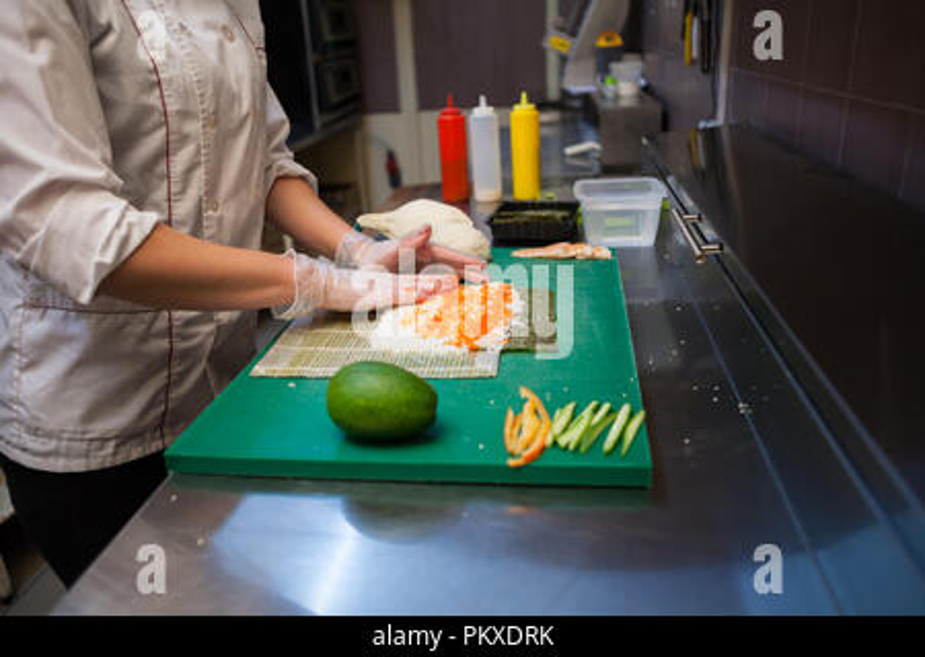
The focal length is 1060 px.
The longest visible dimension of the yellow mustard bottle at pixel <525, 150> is 17 cm.
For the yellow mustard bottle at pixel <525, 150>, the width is 5 cm.
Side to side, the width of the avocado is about 6 cm.
